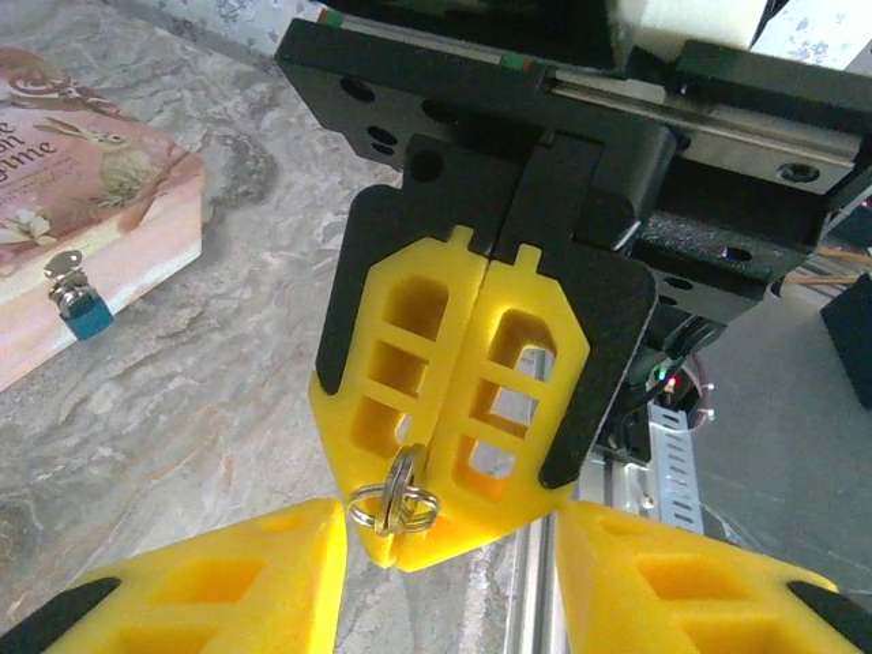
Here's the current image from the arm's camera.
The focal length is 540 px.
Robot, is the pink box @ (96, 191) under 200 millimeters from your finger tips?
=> No
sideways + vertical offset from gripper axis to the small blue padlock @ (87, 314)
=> 226 millimeters to the left and 63 millimeters down
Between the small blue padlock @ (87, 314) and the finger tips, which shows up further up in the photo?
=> The small blue padlock @ (87, 314)
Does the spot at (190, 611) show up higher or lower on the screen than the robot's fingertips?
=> Lower
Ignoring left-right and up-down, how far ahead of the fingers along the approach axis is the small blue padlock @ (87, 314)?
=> 231 millimeters
